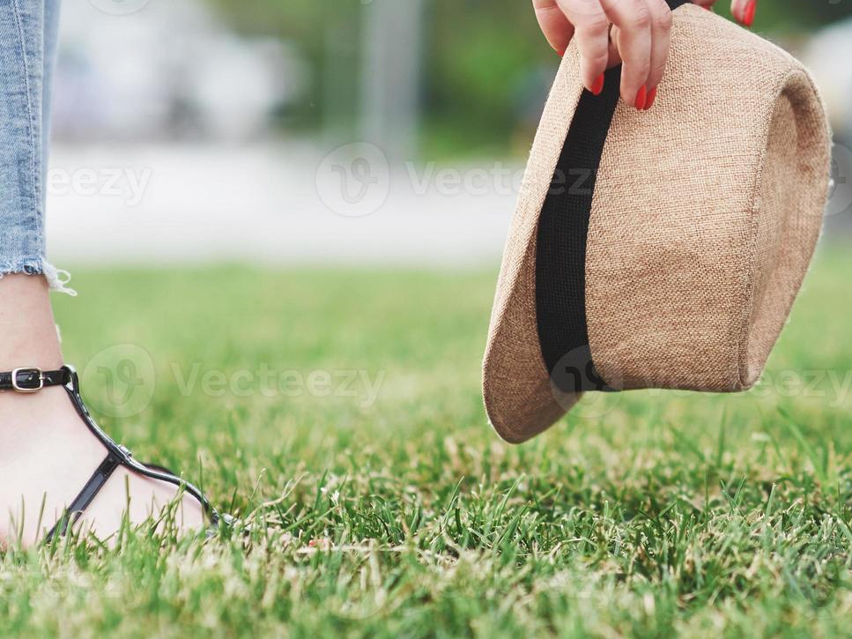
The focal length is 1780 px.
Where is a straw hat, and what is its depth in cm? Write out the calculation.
Pixel: (659, 226)
Endpoints: (518, 439), (779, 49)
Size in pixels = sqrt((779 - 518)^2 + (439 - 49)^2) = 469 px
Physical size ≈ 23.6 cm
Depth = focal length * physical size / size in pixels = 1780 * 23.6 / 469 = 89.6 cm
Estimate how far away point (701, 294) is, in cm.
88.6
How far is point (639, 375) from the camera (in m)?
0.911
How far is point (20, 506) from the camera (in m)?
0.908
